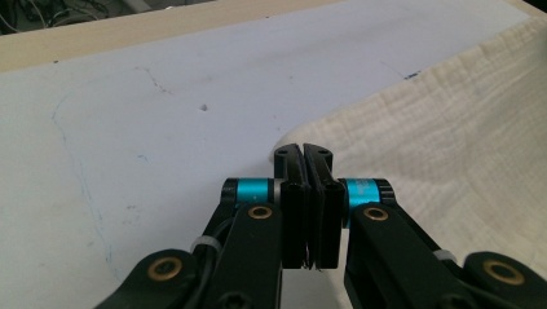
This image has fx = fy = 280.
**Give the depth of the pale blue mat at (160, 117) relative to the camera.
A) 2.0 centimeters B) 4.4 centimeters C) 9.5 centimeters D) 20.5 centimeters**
D)

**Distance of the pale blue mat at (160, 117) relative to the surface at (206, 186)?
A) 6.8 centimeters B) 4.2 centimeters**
A)

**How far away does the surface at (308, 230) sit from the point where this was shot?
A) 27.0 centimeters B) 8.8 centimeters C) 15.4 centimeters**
B)

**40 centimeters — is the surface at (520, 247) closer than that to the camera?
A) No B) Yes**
B)

